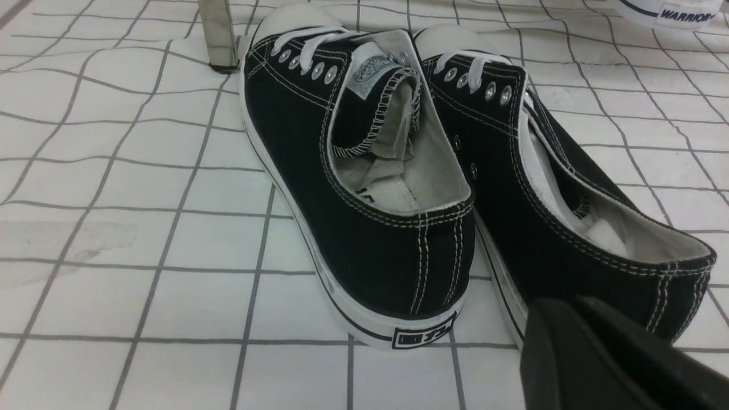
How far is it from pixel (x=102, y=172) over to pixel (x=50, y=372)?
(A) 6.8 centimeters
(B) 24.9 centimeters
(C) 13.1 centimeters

(C)

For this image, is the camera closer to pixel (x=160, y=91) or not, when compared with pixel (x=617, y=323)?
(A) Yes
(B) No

(B)

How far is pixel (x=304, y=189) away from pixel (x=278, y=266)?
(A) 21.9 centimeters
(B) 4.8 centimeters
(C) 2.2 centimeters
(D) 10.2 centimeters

(B)

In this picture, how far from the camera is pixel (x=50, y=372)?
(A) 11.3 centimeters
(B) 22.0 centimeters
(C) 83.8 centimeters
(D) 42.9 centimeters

(B)

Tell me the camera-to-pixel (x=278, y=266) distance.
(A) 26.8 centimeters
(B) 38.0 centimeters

(A)

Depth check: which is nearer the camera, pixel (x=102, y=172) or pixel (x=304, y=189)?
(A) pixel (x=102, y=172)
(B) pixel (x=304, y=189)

(B)

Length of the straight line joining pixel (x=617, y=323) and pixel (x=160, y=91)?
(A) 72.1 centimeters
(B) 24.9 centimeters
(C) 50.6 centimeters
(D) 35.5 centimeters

(D)

